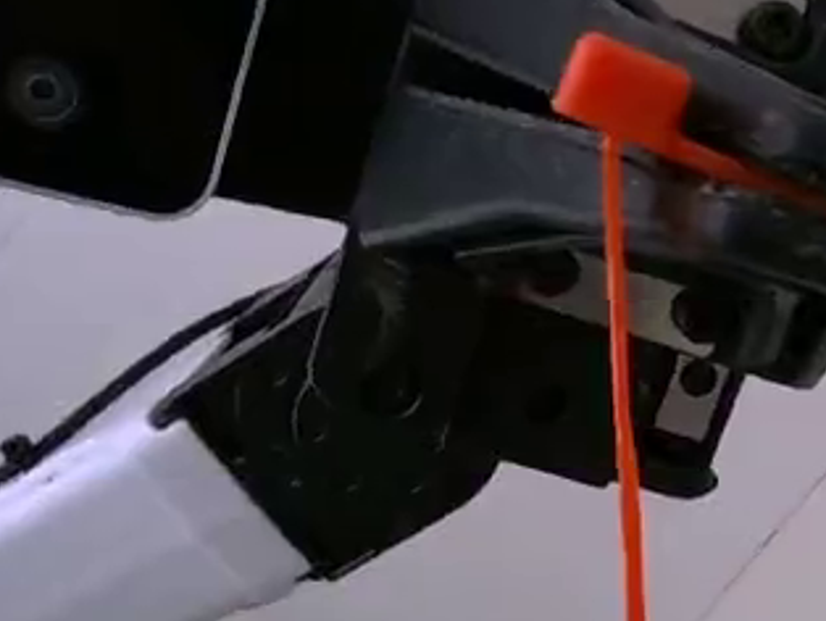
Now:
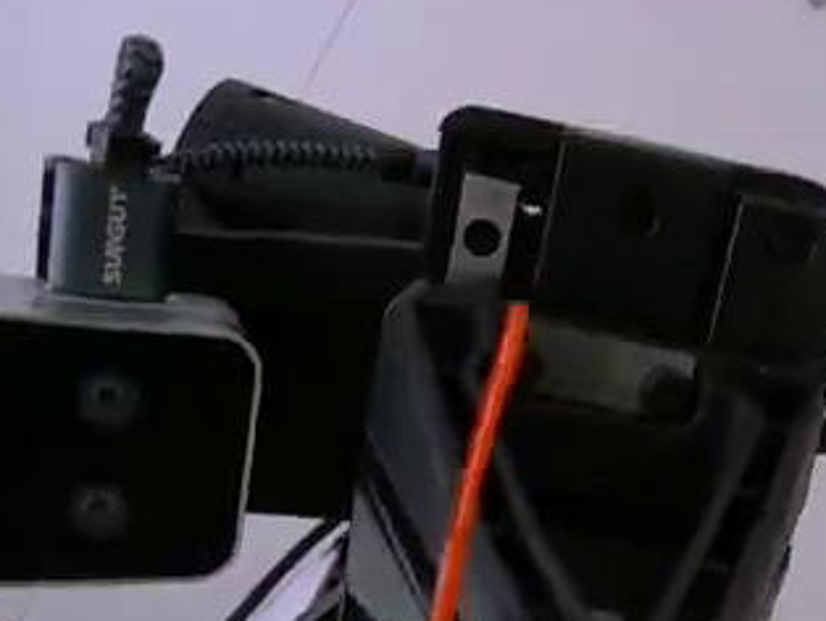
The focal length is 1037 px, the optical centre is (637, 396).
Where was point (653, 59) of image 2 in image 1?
out of view
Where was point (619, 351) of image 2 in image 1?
moved
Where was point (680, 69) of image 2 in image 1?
out of view
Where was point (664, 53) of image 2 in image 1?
out of view
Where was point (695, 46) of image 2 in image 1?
out of view
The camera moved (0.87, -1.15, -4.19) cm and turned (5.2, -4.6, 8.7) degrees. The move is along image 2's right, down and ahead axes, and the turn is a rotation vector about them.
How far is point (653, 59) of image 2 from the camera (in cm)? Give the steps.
In image 1: out of view, so can't triangulate
Estimated depth ≈ 79.7 cm
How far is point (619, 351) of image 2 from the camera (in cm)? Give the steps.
In image 1: it moved, so can't triangulate
Estimated depth ≈ 15.0 cm
